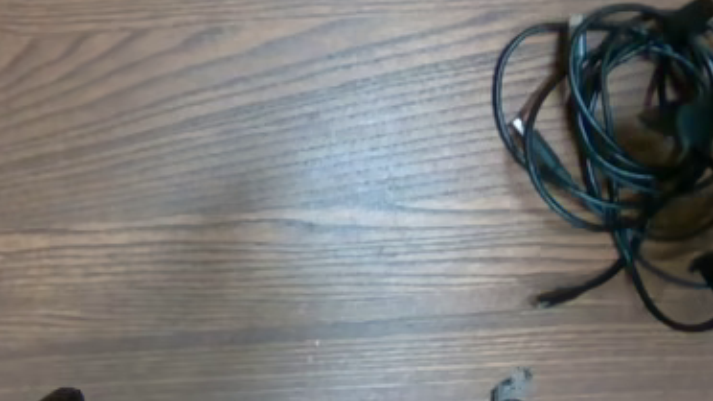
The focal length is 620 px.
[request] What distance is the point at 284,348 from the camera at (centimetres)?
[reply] 38.8 cm
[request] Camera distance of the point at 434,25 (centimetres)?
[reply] 40.7 cm
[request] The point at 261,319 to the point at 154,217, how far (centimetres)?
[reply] 9.3 cm
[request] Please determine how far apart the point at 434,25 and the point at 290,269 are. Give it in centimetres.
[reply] 18.1 cm
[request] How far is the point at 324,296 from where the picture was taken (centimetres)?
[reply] 39.2 cm
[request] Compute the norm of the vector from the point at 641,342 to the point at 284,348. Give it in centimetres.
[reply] 22.9 cm
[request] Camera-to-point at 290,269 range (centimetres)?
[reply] 39.0 cm
